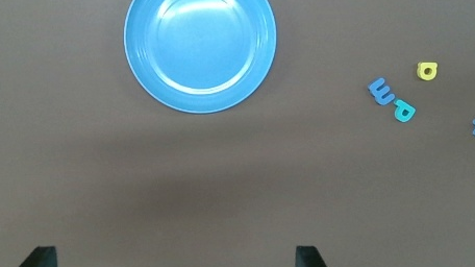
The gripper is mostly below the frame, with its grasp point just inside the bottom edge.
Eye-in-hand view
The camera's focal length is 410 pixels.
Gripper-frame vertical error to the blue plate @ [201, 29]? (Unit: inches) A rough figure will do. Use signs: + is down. -5
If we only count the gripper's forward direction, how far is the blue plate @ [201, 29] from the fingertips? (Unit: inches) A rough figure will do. 15
